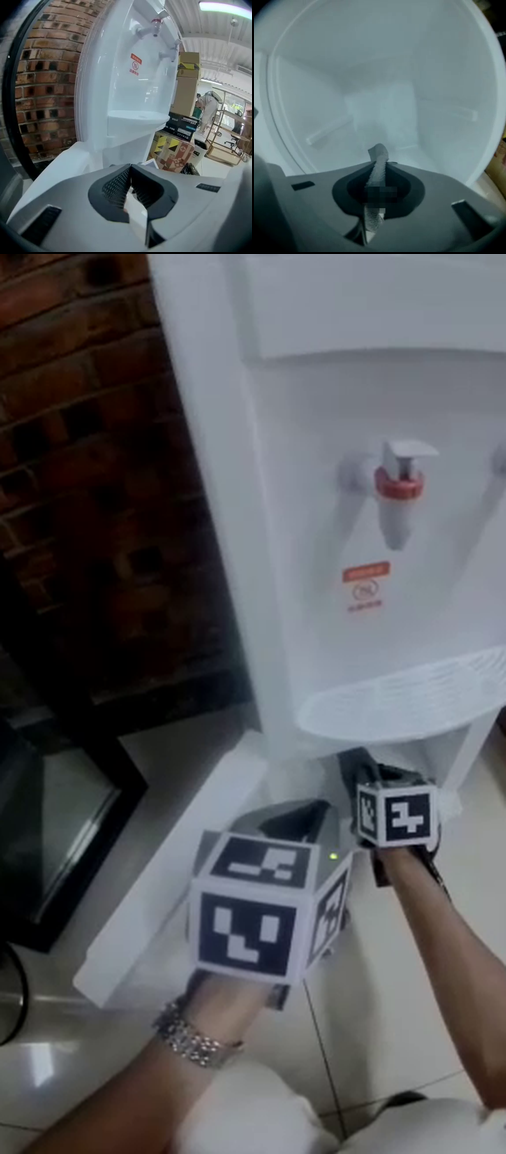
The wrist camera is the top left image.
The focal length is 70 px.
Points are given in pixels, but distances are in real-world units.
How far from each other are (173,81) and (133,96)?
17.8 centimetres

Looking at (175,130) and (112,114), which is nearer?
(112,114)

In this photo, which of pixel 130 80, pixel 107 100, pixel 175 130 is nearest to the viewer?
pixel 107 100

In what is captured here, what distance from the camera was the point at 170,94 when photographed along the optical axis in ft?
0.769

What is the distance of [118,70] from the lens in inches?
4.85

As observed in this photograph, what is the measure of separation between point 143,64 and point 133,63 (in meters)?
0.036

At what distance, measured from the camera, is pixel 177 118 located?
16.64 inches

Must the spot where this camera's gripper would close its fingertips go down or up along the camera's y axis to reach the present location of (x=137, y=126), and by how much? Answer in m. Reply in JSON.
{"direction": "up", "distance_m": 0.051}

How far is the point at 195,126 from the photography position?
13.66 inches

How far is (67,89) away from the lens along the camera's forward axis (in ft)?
0.953

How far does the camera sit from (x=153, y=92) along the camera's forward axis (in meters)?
0.214

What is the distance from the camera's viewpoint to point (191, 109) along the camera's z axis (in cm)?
32.1

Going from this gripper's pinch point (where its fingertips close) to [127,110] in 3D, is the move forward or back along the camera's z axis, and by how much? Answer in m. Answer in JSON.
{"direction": "forward", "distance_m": 0.062}

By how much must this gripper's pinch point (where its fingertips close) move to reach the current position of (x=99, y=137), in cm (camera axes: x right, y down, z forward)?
(-6.0, -3.4, 0.3)

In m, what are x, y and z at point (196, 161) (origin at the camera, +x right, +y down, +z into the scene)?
(0.645, 0.340, 0.478)

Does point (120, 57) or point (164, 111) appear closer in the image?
point (120, 57)

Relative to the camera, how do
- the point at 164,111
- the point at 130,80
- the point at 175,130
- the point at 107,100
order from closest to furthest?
the point at 107,100 < the point at 130,80 < the point at 164,111 < the point at 175,130

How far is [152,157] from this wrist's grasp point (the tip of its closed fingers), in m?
0.530

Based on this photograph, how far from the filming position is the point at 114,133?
12.6 cm

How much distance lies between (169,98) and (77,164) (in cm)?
31.8

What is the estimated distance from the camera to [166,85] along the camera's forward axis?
0.228 metres

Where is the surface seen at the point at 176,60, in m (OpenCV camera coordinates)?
(0.171, -0.232, 0.172)

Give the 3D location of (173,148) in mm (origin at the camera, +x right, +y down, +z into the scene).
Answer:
(312, 153, 431)

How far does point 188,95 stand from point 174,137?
279 mm

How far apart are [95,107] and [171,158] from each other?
565mm

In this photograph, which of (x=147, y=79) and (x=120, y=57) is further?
(x=147, y=79)

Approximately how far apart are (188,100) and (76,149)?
1.670ft
